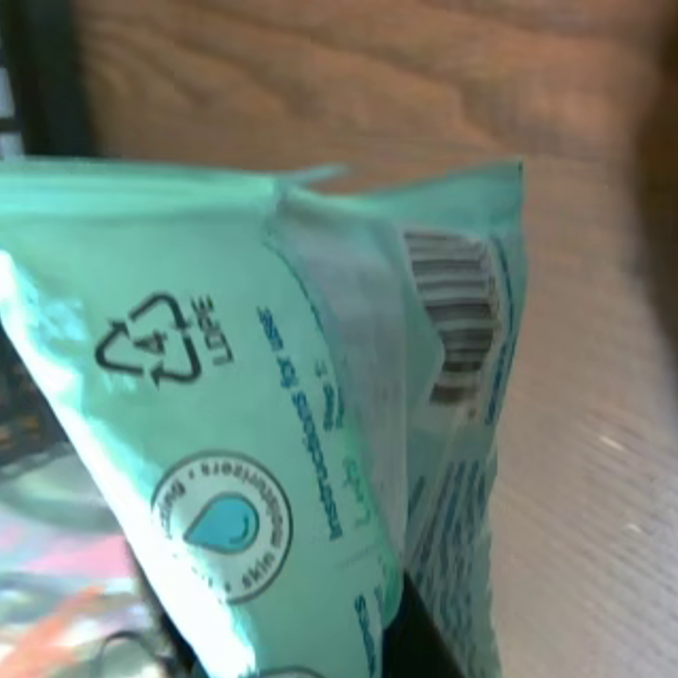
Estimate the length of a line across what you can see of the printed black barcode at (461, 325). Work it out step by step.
True size ≈ 2.3 cm
Opposite edges: (445, 232), (473, 395)
Apparent size = sqrt((473 - 445)^2 + (395 - 232)^2) = 165 px
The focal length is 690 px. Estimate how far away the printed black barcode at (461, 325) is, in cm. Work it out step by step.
Distance = focal length * true size / apparent size = 690 * 2.3 / 165 = 9.6 cm
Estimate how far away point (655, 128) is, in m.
0.108
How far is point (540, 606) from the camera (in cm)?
16.5
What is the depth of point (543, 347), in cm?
14.2
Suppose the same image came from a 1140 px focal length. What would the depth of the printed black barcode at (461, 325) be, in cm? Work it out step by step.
Distance = focal length * true size / apparent size = 1140 * 2.3 / 165 = 15.9 cm
